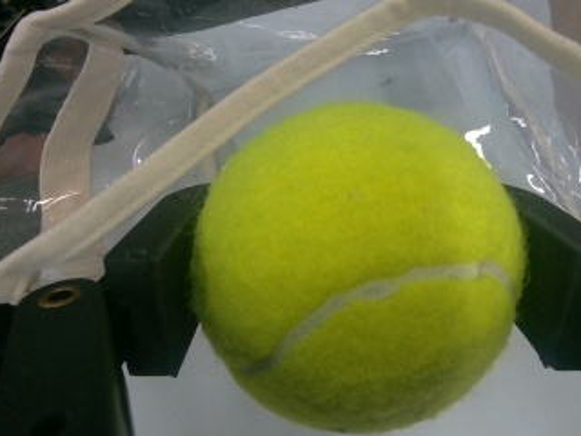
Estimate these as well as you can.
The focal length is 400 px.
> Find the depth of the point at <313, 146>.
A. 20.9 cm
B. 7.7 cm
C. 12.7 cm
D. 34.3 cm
B
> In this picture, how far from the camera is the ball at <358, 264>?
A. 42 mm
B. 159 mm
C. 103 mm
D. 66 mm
D
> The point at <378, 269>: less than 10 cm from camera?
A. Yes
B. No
A
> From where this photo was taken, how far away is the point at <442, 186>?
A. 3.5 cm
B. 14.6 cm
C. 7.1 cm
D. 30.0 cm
C
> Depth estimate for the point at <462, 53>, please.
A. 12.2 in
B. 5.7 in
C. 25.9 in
A
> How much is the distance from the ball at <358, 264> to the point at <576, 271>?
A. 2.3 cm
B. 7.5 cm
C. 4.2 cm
C
